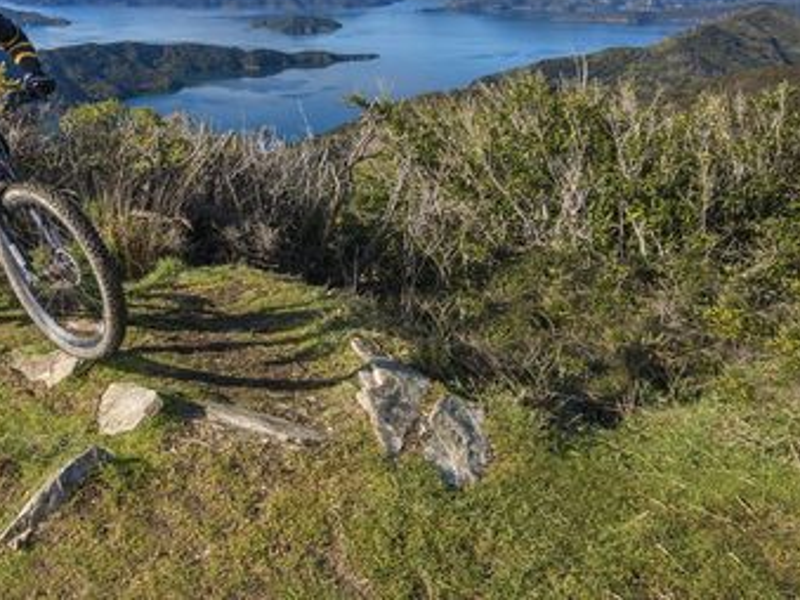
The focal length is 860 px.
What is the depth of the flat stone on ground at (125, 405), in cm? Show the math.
Endpoints: (97, 406), (161, 406)
Physical size: about 32.0 cm
Apparent size = 161 - 97 = 64 px
Depth = focal length * physical size / apparent size = 860 * 32.0 / 64 = 430.0 cm
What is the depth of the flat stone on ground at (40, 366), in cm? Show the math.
Endpoints: (8, 365), (81, 368)
Physical size: about 41.7 cm
Apparent size = sqrt((81 - 8)^2 + (368 - 365)^2) = 73 px
Depth = focal length * physical size / apparent size = 860 * 41.7 / 73 = 491.3 cm
